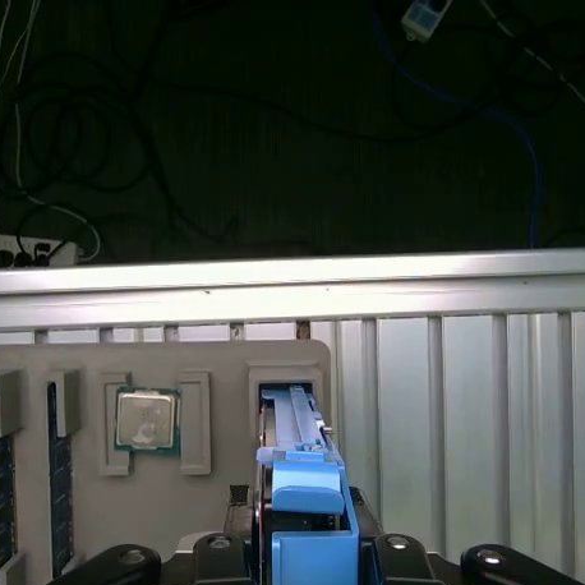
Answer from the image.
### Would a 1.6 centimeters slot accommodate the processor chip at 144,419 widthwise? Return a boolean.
false

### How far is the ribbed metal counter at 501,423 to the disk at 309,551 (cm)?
23.5 centimeters

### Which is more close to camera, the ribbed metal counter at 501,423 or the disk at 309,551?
the disk

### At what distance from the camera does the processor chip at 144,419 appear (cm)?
28.8 centimeters

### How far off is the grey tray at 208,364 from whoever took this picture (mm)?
299 millimeters

